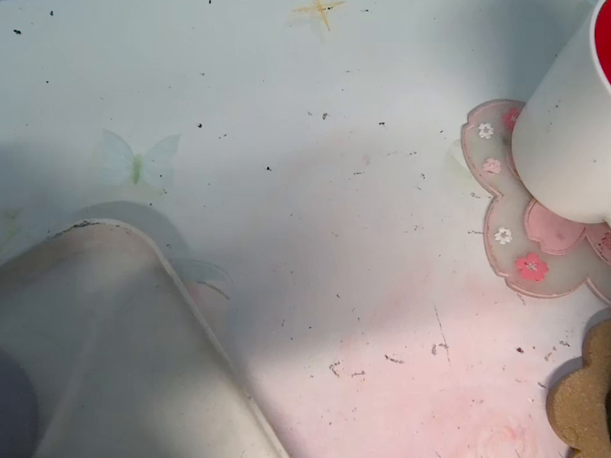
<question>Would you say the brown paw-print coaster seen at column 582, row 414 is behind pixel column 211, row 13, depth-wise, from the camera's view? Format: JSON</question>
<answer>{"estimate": false}</answer>
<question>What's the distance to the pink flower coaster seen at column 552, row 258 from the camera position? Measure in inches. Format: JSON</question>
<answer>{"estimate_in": 9.1}</answer>
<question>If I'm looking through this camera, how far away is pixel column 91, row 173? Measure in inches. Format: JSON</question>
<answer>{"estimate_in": 9.8}</answer>
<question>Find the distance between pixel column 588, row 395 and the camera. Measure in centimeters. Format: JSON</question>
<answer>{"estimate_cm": 20.2}</answer>
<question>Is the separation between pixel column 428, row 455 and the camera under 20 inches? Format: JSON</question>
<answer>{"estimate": true}</answer>
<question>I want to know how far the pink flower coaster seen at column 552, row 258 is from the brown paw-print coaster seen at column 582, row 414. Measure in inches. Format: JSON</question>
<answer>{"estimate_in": 3.1}</answer>
